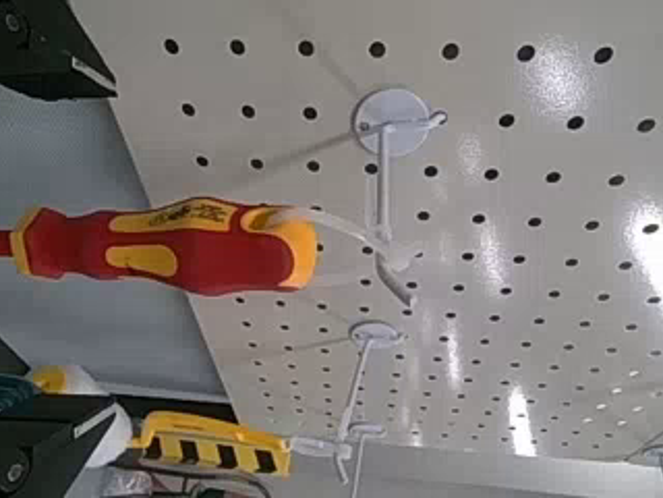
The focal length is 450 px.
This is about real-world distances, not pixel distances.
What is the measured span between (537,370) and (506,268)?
12.3 centimetres

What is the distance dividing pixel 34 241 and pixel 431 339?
0.26m

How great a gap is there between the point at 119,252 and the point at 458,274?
0.20 meters

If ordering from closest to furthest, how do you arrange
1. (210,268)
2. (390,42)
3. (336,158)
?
(210,268)
(390,42)
(336,158)

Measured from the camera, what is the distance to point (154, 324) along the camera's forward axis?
410 mm

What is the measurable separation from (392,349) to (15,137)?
28.7 cm

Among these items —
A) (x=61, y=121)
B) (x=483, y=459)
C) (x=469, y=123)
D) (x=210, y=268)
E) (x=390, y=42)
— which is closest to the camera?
(x=210, y=268)

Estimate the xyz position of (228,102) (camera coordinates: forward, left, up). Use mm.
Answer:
(205, 47, 67)

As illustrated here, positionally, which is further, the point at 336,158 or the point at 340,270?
the point at 340,270

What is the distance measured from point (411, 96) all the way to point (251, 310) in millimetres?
193

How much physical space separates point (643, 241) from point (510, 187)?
0.271 feet

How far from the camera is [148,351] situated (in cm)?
44.9

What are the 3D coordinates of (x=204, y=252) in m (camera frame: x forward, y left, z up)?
(0.133, 0.038, -0.001)

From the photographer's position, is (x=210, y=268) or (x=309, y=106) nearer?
(x=210, y=268)

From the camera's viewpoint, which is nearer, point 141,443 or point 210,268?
point 210,268

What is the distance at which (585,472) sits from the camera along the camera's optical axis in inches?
64.41

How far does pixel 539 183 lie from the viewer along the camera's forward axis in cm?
21.9

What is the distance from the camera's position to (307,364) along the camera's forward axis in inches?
14.54

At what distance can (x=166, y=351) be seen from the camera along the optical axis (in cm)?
44.5

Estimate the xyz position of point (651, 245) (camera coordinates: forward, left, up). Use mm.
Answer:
(240, -170, 2)

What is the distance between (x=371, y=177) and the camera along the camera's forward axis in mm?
227

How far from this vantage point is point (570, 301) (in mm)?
280

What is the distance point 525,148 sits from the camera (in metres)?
0.21
